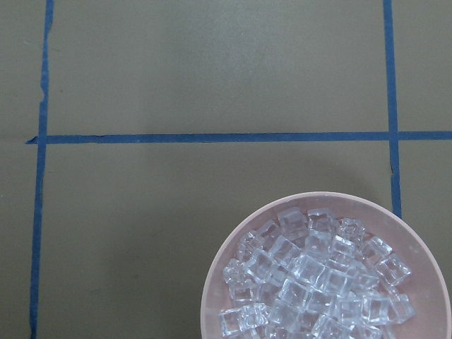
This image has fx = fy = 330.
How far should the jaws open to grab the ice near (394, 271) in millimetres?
Approx. 23 millimetres

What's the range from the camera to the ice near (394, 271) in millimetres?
Approx. 305 millimetres

